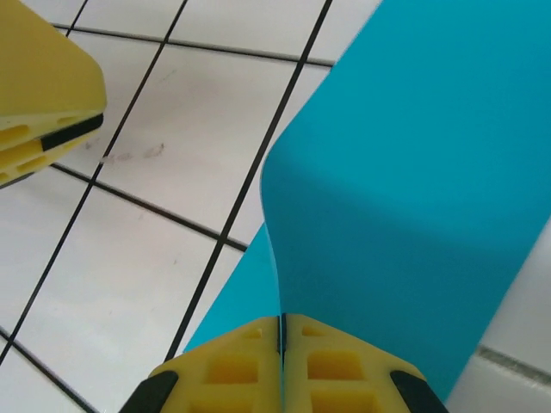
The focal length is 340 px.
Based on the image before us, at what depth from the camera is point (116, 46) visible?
0.766 ft

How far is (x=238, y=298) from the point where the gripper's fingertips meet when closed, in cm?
6.2

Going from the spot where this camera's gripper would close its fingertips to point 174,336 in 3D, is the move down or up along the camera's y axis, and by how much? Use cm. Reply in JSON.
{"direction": "down", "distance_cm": 2.5}

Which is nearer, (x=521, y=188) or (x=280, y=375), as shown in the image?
(x=280, y=375)

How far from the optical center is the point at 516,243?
4.69 inches

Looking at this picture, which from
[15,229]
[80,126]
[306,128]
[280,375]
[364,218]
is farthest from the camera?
[15,229]

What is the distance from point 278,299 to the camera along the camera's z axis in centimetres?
14.4

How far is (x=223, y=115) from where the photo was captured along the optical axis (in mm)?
184

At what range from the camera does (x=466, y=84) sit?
0.137 m

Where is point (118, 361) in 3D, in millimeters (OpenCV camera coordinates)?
(-76, 74, 164)

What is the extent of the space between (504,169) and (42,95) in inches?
5.85

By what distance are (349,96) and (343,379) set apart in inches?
4.85

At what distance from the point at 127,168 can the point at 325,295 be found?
136 mm

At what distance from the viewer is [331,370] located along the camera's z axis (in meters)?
0.072

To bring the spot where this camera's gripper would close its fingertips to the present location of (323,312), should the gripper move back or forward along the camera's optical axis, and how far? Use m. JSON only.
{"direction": "forward", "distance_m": 0.040}

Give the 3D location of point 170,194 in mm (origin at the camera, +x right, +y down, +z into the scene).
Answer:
(-56, -9, 181)

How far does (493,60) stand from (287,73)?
0.092 m

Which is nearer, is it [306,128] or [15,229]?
[306,128]

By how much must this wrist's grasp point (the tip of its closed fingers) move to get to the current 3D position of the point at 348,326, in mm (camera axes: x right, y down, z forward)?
(26, 10, 36)

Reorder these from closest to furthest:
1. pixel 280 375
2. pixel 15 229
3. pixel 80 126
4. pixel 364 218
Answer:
pixel 280 375, pixel 80 126, pixel 364 218, pixel 15 229

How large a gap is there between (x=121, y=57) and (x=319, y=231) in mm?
187

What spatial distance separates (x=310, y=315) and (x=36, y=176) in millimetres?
204

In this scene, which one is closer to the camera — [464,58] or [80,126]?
[80,126]

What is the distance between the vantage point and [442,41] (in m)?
0.145

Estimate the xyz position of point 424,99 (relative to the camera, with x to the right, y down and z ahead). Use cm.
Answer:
(6.3, -4.7, 14.2)

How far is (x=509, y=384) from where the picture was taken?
0.112 meters

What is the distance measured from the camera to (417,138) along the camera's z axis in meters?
0.139
